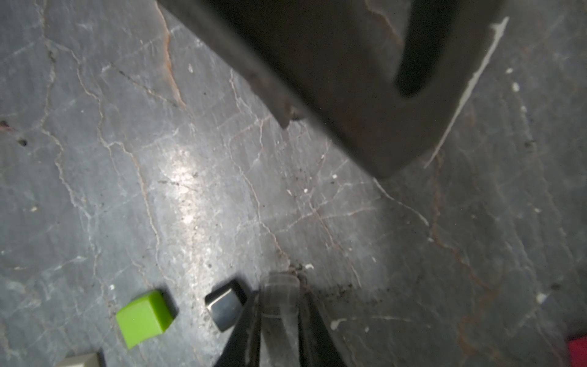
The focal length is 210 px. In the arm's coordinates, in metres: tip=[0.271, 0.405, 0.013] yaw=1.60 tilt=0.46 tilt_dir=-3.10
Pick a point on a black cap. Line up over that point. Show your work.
Black cap: pixel (225, 306)
Going straight down, the gripper lands at: (284, 299)
Gap right in the image ≈ -0.027 m
Gap up in the image ≈ -0.002 m
Image right, in the arm's axes = (cos(yaw), sin(yaw)) = (cos(1.60), sin(1.60)) = (-0.029, 1.000)
Image up, in the arm's axes = (-sin(yaw), cos(yaw)) = (-1.000, -0.029)
Move = gap right × image right + gap up × image up = -0.027 × (-0.029, 1.000) + (-0.002) × (-1.000, -0.029) = (0.003, -0.027) m
New position = tip + move = (0.271, 0.405) + (0.003, -0.027) = (0.274, 0.378) m
Length of the move = √(0.003² + (-0.027)²) = 0.027 m
Lined up before moving (within 0.02 m)? 0.027 ≥ 0.02, so no
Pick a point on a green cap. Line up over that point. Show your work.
Green cap: pixel (142, 317)
Going straight down, the gripper lands at: (284, 299)
Gap right in the image ≈ -0.063 m
Gap up in the image ≈ -0.006 m
Image right, in the arm's axes = (cos(yaw), sin(yaw)) = (cos(1.60), sin(1.60)) = (-0.029, 1.000)
Image up, in the arm's axes = (-sin(yaw), cos(yaw)) = (-1.000, -0.029)
Move = gap right × image right + gap up × image up = -0.063 × (-0.029, 1.000) + (-0.006) × (-1.000, -0.029) = (0.008, -0.063) m
New position = tip + move = (0.271, 0.405) + (0.008, -0.063) = (0.279, 0.342) m
Length of the move = √(0.008² + (-0.063)²) = 0.064 m
Lined up before moving (within 0.02 m)? 0.064 ≥ 0.02, so no
